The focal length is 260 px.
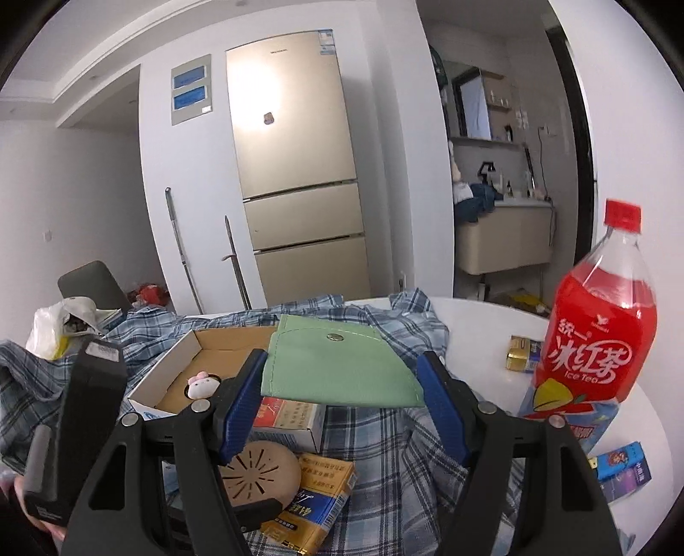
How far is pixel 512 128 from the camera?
142.8cm

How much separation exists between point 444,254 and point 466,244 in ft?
0.522

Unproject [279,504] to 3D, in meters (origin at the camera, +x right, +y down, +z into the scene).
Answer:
(-0.042, 0.148, 0.129)

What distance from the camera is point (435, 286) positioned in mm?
1402

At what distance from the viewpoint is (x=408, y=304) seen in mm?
431

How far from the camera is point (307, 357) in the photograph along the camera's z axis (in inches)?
5.11

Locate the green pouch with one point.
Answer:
(342,368)

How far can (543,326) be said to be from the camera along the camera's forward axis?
0.332 meters

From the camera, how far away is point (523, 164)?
1534 millimetres

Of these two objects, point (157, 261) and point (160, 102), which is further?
point (157, 261)

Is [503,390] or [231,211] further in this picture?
[231,211]

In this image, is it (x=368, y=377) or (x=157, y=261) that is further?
(x=157, y=261)

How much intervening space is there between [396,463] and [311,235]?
1.075 metres

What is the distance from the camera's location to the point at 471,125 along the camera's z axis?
4.984 ft

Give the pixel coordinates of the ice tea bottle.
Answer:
(599, 325)

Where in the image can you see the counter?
[479, 325]

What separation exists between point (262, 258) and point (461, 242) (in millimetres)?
1075

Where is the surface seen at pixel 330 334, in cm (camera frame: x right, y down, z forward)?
(-0.7, 3.0, 16.2)

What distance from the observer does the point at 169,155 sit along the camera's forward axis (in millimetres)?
1379

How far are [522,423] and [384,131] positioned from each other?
5.299 ft
